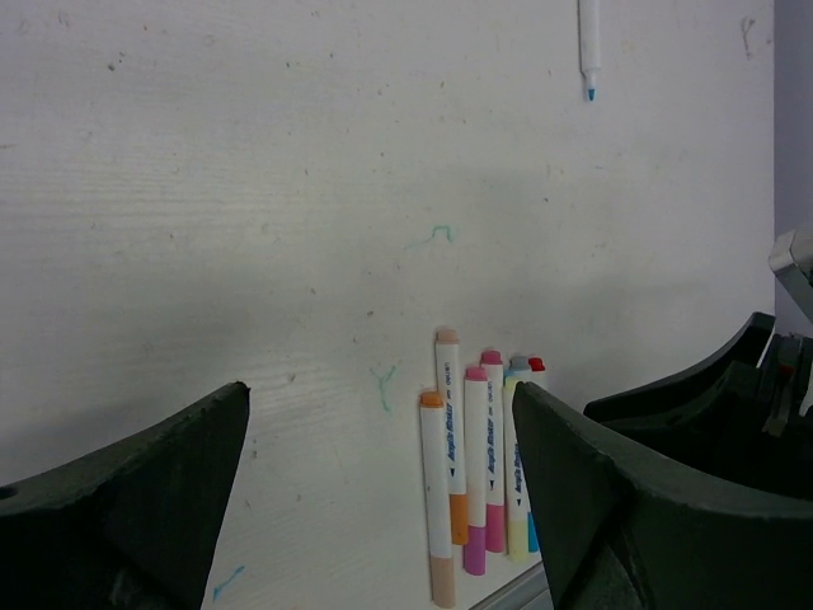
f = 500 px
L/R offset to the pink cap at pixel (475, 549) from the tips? 4.4 cm right
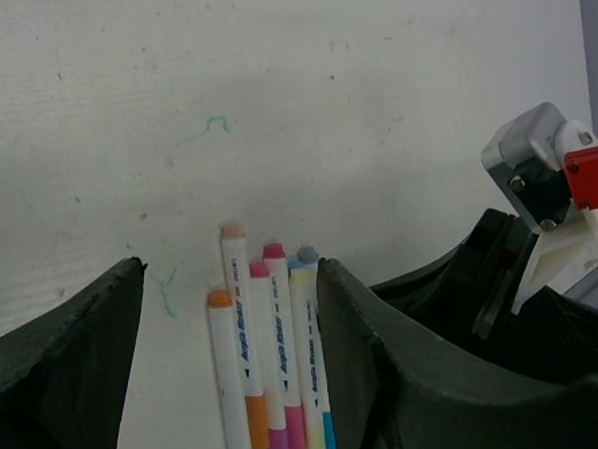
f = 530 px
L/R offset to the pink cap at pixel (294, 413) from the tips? 2.5 cm right
